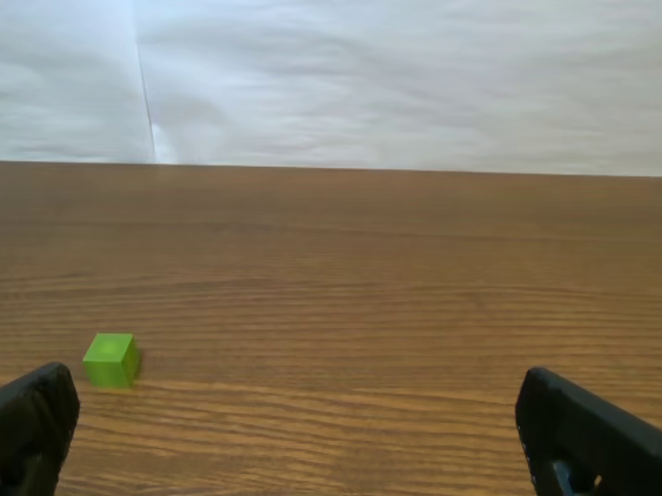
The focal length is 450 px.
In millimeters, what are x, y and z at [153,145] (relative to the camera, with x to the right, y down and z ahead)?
(-250, -145, 619)

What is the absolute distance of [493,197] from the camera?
580 millimetres

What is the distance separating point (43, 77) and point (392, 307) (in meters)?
0.539

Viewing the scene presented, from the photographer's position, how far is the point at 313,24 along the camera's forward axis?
0.541 metres

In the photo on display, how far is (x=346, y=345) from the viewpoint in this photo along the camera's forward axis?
347mm

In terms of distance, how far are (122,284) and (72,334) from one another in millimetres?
69

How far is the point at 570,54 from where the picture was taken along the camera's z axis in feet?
1.873

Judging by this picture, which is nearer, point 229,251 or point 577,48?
point 229,251

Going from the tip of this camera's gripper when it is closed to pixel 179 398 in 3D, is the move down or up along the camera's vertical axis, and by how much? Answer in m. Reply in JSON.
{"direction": "down", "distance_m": 0.070}

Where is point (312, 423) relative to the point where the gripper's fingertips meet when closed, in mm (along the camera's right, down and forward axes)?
(-4, 80, 187)

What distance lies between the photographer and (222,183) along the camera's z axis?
1.918 ft

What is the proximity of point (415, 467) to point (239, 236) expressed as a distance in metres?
0.294

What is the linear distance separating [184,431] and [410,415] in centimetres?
14.5

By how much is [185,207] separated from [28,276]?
183 mm

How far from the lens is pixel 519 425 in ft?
0.335

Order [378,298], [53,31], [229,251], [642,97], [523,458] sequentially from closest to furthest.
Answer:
1. [523,458]
2. [378,298]
3. [229,251]
4. [53,31]
5. [642,97]

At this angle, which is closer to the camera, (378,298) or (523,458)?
(523,458)

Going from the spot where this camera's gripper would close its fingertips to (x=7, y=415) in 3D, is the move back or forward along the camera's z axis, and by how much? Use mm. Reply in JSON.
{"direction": "back", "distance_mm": 26}

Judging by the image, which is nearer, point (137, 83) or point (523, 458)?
point (523, 458)

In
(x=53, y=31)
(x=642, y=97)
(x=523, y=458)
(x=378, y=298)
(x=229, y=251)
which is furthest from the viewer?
(x=642, y=97)

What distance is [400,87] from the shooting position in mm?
586

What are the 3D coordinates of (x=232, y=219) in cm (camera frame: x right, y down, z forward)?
(-11.3, -3.2, 50.6)

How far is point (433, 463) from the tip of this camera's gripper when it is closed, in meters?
0.206

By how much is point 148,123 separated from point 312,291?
0.372m

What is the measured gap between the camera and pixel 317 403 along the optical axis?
0.984ft

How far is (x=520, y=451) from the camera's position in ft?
0.919

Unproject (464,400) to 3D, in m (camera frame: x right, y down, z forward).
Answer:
(0.089, 0.102, 0.310)
